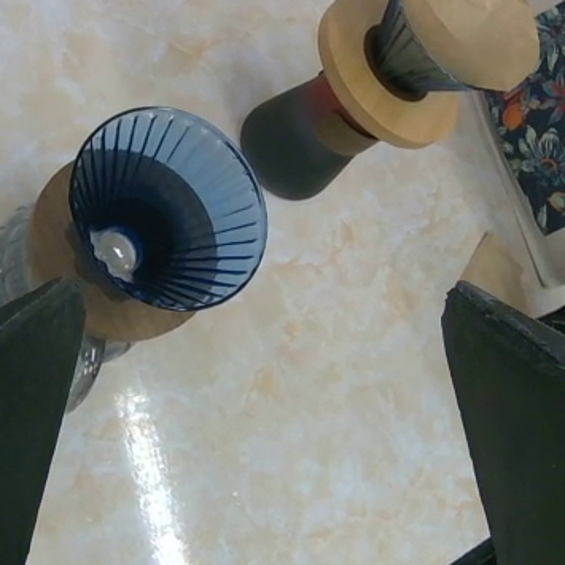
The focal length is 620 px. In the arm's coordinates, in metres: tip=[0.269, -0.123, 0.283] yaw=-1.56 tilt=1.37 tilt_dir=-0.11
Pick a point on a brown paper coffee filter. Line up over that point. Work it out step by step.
Brown paper coffee filter: pixel (463, 0)
Going straight down, the gripper lands at: (18, 430)
Error right in the picture ≈ 0.172 m
Error up in the picture ≈ 0.233 m
Picture right, in the arm's axes = (cos(yaw), sin(yaw)) = (cos(-1.56), sin(-1.56)) = (0.011, -1.000)
Picture up, in the arm's axes = (-sin(yaw), cos(yaw)) = (1.000, 0.011)
Move = error right * picture right + error up * picture up = 0.172 * (0.011, -1.000) + 0.233 * (1.000, 0.011) = (0.235, -0.169) m
Target = tip + move = (0.269, -0.123) + (0.235, -0.169) = (0.504, -0.292) m
Length of the move = sqrt(0.235^2 + (-0.169)^2) = 0.289 m
Lined up already (within 0.02 m)? 0.289 >= 0.02, so no
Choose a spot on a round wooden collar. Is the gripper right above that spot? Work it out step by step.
Round wooden collar: pixel (116, 319)
Going straight down, the gripper lands at: (18, 430)
Error right in the picture ≈ 0.012 m
Error up in the picture ≈ 0.036 m
Picture right, in the arm's axes = (cos(yaw), sin(yaw)) = (cos(-1.56), sin(-1.56)) = (0.011, -1.000)
Picture up, in the arm's axes = (-sin(yaw), cos(yaw)) = (1.000, 0.011)
Move = error right * picture right + error up * picture up = 0.012 * (0.011, -1.000) + 0.036 * (1.000, 0.011) = (0.036, -0.012) m
Target = tip + move = (0.269, -0.123) + (0.036, -0.012) = (0.305, -0.135) m
Length of the move = sqrt(0.036^2 + (-0.012)^2) = 0.038 m
Lined up (within 0.02 m)? 0.038 >= 0.02, so no
